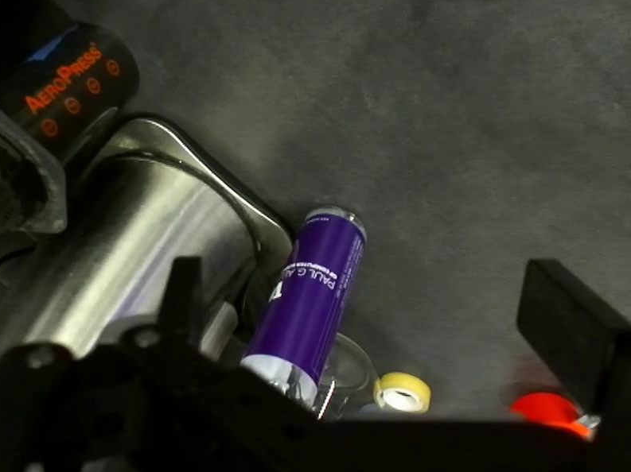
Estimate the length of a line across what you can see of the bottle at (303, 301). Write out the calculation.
Physical size ≈ 4.6 cm
Edges: (272, 293), (342, 313)
Size in pixels = sqrt((342 - 272)^2 + (313 - 293)^2) = 73 px
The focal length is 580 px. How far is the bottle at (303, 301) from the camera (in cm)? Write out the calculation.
Depth = focal length * physical size / size in pixels = 580 * 4.6 / 73 = 36.5 cm
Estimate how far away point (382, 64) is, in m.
0.334
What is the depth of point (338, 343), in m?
0.511
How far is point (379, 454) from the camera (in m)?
0.077
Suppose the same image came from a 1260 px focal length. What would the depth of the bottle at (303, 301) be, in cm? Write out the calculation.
Depth = focal length * physical size / size in pixels = 1260 * 4.6 / 73 = 79.4 cm
